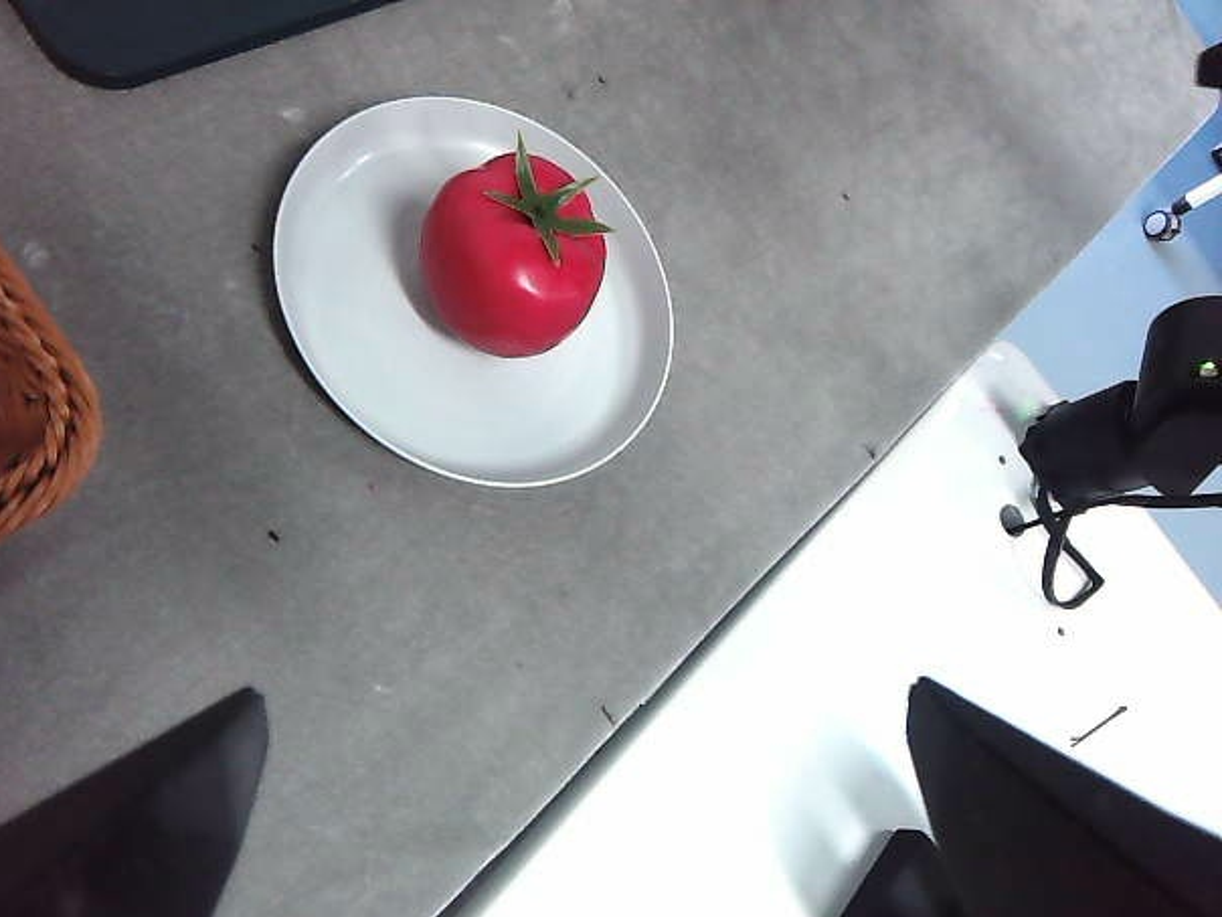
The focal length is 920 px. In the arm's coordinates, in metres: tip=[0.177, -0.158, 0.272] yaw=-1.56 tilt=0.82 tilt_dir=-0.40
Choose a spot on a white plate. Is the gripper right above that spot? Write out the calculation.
White plate: at (381, 365)
Where the gripper would land: (328, 801)
Offset right in the image ~ 0.003 m
Offset up in the image ~ 0.175 m
Image right, in the arm's axes = (cos(yaw), sin(yaw)) = (cos(-1.56), sin(-1.56)) = (0.011, -1.000)
Image up, in the arm's axes = (-sin(yaw), cos(yaw)) = (1.000, 0.011)
Move = offset right * image right + offset up * image up = 0.003 * (0.011, -1.000) + 0.175 * (1.000, 0.011) = (0.175, -0.001) m
Target = tip + move = (0.177, -0.158) + (0.175, -0.001) = (0.352, -0.159) m
Length of the move = sqrt(0.175**2 + (-0.001)**2) = 0.175 m
Lined up (within 0.02 m)? 0.175 >= 0.02, so no
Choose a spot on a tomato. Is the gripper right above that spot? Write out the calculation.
Tomato: at (512, 258)
Where the gripper would land: (328, 801)
Offset right in the image ~ 0.041 m
Offset up in the image ~ 0.200 m
Image right, in the arm's axes = (cos(yaw), sin(yaw)) = (cos(-1.56), sin(-1.56)) = (0.011, -1.000)
Image up, in the arm's axes = (-sin(yaw), cos(yaw)) = (1.000, 0.011)
Move = offset right * image right + offset up * image up = 0.041 * (0.011, -1.000) + 0.200 * (1.000, 0.011) = (0.200, -0.039) m
Target = tip + move = (0.177, -0.158) + (0.200, -0.039) = (0.377, -0.197) m
Length of the move = sqrt(0.200**2 + (-0.039)**2) = 0.204 m
Lined up (within 0.02 m)? 0.204 >= 0.02, so no
